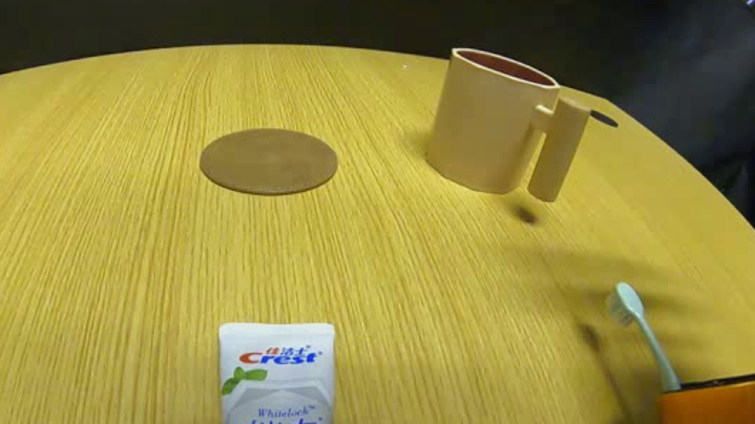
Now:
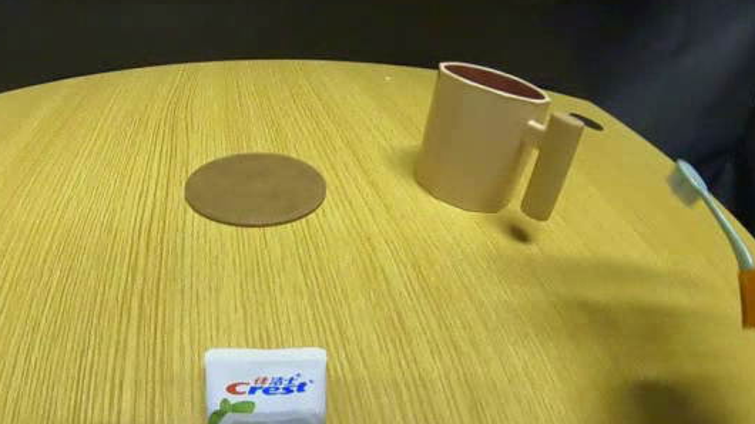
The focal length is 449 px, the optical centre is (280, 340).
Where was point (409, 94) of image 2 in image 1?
[424, 81]
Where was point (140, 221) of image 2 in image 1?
[154, 187]
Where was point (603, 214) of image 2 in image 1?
[611, 202]
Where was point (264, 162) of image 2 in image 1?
[278, 137]
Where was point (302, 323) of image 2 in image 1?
[308, 285]
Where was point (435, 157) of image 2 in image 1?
[445, 138]
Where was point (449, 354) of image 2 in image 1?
[450, 320]
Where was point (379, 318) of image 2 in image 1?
[383, 282]
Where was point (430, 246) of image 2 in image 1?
[437, 220]
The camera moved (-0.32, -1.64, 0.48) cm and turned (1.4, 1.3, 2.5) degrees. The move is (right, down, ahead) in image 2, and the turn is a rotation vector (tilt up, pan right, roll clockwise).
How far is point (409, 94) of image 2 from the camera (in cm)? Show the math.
Match in image 1: (424, 81)
Lens distortion: too large to triangulate
Depth by eye ≈ 40.7 cm
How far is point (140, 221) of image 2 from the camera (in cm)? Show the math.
Match in image 1: (154, 187)
Lens distortion: too large to triangulate
Depth by eye ≈ 24.5 cm
